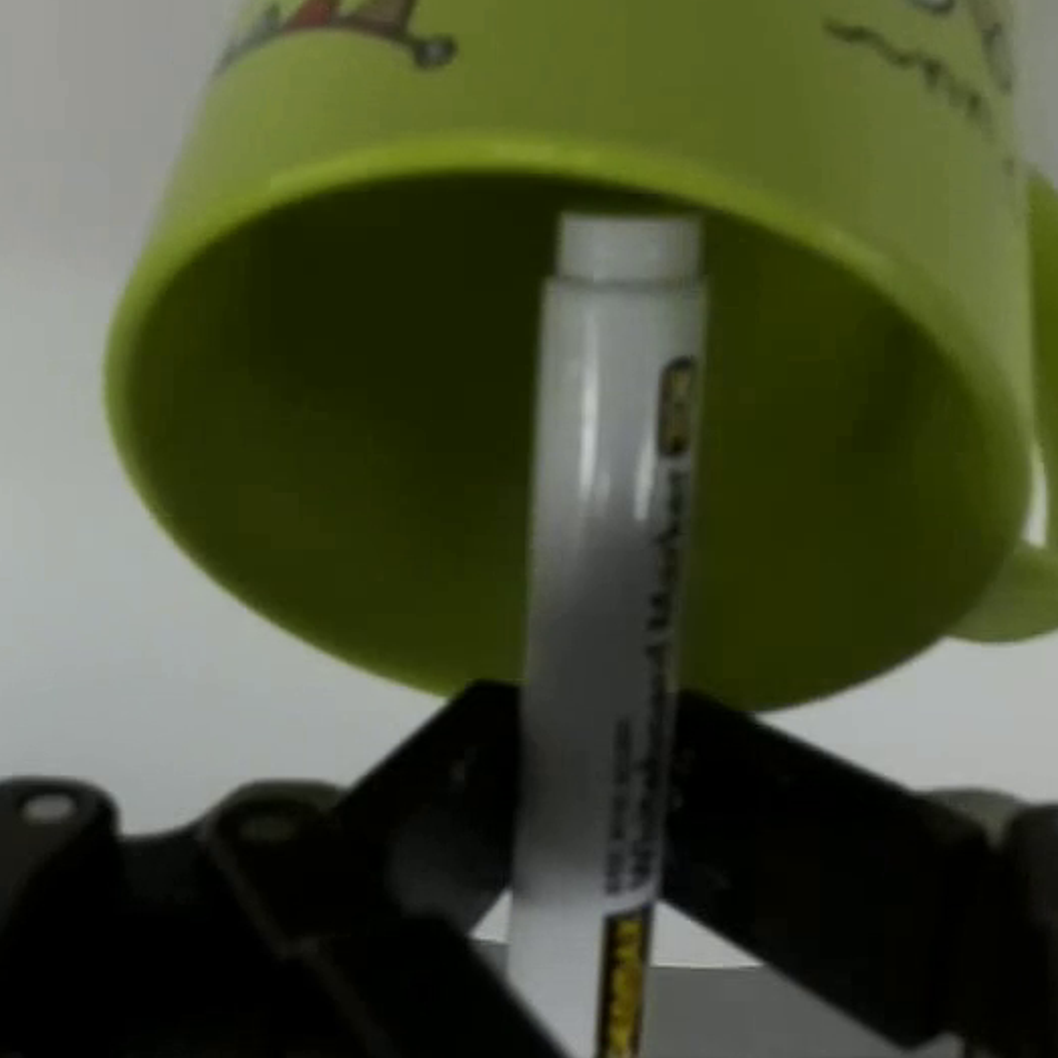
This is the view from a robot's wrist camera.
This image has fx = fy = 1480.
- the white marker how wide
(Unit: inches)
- It measures about 0.5 inches.
